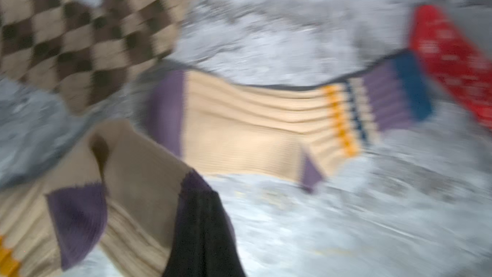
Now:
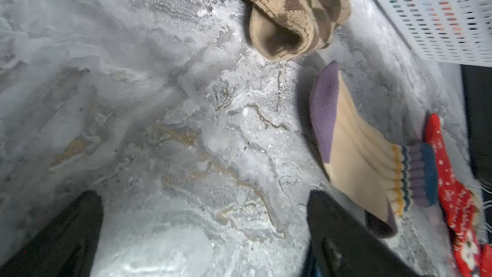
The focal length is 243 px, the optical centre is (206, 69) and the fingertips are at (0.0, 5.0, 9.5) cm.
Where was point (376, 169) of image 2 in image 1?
[286, 130]
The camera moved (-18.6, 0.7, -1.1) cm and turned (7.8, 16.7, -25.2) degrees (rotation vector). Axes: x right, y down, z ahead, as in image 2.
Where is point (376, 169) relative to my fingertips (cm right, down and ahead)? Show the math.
Same point in image 1: (286, 130)
Lens distortion: small
Corrected for the turn = (286, 130) rotated by (-7.8, -16.7, 25.2) degrees = (176, 177)
Disparity in x = 176 - 376 = -200 px
Pixels from centre = 176 - 206 = -30 px
Depth = (focal length * move right - pixels from centre * move ahead) / disparity = (243 * (-18.6) - (-30) * (-1.1)) / (-200) = (-4519.8 - 33) / (-200) = -4552.8 / (-200) = 22.8 cm
Right of the camera: about 16.0 cm
Down from the camera: about 8.8 cm
From the fingertips = (right, down, depth) - fingertips = (16.0, 8.8, 22.8) - (0.0, 5.0, 9.5) = (16.0, 3.8, 13.3) cm
If I closed now, would that point be between the fingertips? no
